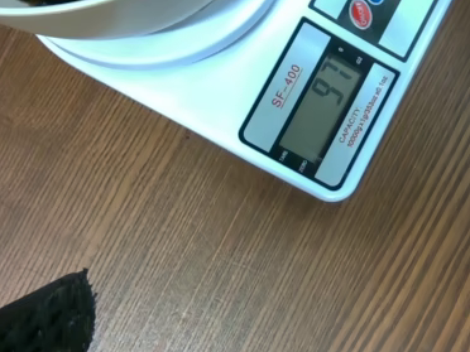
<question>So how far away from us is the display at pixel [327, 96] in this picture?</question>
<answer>approx. 20 cm</answer>
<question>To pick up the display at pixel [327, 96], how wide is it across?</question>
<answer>approx. 2 cm</answer>
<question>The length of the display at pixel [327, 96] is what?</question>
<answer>approx. 5 cm</answer>
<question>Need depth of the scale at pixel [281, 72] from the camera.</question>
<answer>approx. 20 cm</answer>
